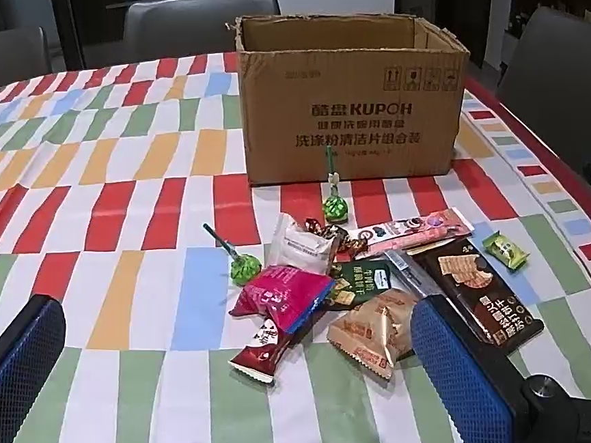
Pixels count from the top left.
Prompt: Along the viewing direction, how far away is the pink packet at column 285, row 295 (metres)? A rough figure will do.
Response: around 0.29 m

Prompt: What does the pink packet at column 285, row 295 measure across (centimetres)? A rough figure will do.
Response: around 5 cm

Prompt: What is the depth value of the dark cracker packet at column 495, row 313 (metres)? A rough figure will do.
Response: around 0.27 m

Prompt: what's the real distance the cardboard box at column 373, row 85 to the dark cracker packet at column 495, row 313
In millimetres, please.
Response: around 230 mm

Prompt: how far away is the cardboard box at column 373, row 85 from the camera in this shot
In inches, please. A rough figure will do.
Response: around 15 in

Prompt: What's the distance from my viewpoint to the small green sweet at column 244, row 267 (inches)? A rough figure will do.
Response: around 13 in

